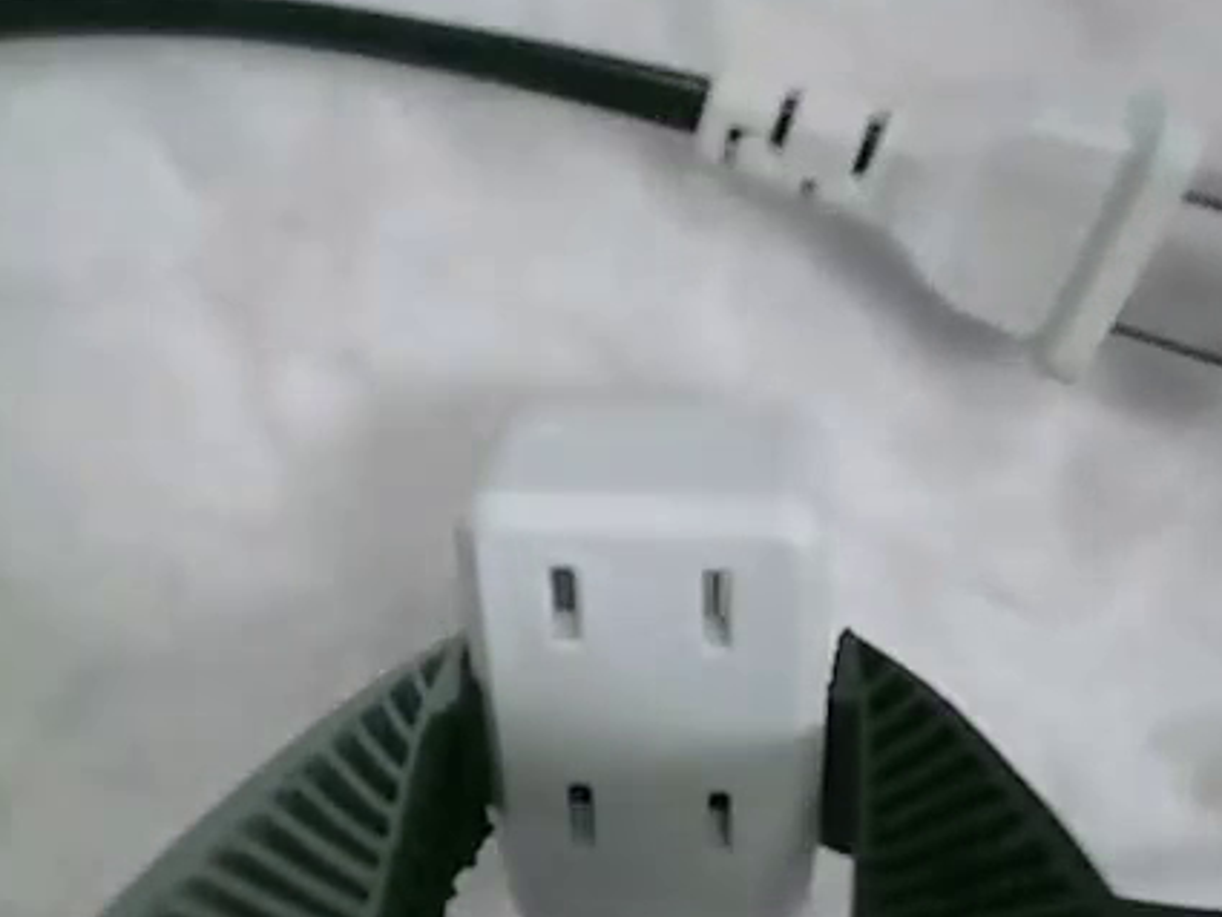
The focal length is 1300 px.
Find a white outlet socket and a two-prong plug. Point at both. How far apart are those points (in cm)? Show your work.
White outlet socket: at (648, 613), depth: about 10.4 cm
Two-prong plug: at (1042, 222), depth: about 11.0 cm
Difference in the image plane: about 4.7 cm
Depth difference = 11.0 - 10.4 = 0.6 cm
Distance = sqrt(difference in the image plane^2 + depth difference^2) = sqrt(4.7^2 + 0.6^2) = 4.7 cm
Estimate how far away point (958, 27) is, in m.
0.114
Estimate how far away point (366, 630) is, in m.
0.139
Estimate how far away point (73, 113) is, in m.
0.123
